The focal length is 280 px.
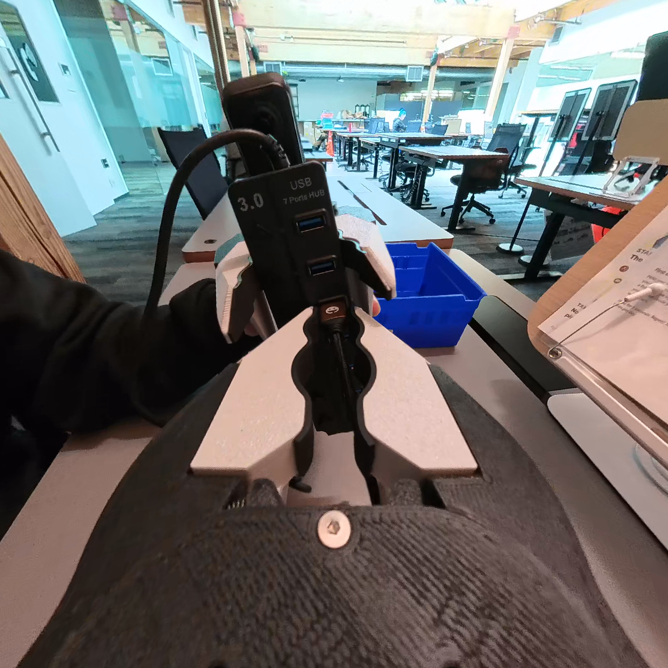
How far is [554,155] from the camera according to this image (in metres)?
3.665

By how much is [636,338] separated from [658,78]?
5.981ft

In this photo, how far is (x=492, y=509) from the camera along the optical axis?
0.184 ft

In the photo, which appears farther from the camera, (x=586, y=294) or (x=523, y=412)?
(x=523, y=412)

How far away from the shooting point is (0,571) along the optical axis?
22.6 centimetres

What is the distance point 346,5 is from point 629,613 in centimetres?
734.5

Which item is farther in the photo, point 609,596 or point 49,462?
point 49,462

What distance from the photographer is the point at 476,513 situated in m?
0.056

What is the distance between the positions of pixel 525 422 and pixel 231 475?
0.389 meters

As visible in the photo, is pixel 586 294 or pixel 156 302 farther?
pixel 586 294

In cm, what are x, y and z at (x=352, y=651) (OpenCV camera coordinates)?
(0.3, 4.3, 3.8)

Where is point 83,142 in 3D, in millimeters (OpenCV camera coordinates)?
(-3285, -2518, 3677)

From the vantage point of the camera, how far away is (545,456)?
1.013 ft

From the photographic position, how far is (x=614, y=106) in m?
1.852

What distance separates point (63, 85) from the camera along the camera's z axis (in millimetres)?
3420

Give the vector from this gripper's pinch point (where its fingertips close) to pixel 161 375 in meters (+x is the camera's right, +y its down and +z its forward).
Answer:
(-0.191, 0.061, 0.158)

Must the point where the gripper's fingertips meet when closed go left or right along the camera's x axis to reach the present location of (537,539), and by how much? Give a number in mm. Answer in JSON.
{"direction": "right", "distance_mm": 38}

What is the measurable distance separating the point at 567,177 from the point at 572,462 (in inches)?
93.52

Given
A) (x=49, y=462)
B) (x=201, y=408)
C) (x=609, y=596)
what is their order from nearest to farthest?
(x=201, y=408) < (x=609, y=596) < (x=49, y=462)

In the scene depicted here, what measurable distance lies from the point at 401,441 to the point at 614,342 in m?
0.298

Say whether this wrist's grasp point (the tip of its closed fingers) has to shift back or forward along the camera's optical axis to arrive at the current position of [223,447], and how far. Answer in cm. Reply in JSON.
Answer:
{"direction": "back", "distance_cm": 8.5}

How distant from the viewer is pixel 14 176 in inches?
25.01

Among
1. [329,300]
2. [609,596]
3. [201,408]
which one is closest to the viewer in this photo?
[201,408]

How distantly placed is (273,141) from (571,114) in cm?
315.9

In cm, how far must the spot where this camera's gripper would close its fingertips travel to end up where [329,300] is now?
0.5

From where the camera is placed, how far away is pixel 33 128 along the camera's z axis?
2.759m

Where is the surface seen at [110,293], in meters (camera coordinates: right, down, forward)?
(-1.671, -0.302, 2.091)
